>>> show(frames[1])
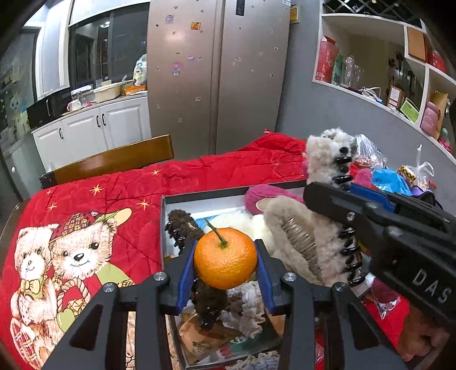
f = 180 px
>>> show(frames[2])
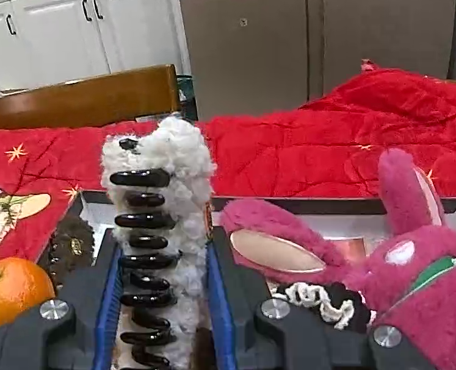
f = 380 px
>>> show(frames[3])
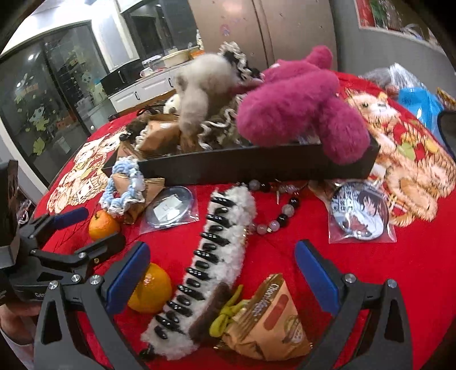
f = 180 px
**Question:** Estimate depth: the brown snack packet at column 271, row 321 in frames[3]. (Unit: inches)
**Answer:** 2.5

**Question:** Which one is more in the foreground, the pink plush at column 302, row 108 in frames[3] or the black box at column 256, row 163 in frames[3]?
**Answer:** pink plush

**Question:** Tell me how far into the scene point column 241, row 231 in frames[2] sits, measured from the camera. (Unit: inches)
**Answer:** 9.9

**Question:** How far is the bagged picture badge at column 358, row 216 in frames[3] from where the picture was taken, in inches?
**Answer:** 4.1

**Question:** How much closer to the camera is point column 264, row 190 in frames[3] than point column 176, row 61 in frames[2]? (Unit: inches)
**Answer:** 58.1

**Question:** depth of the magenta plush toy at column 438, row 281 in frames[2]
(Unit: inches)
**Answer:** 6.0

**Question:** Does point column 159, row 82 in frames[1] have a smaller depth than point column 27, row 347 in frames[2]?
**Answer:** no

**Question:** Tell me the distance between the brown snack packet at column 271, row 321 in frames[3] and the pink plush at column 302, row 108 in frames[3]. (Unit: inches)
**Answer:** 4.4

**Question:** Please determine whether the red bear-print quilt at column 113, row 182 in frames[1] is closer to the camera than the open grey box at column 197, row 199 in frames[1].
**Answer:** no

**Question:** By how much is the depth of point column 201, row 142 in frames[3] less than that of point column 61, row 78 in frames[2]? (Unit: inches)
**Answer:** 61.2

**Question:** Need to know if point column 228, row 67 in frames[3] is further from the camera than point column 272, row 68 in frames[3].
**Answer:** no

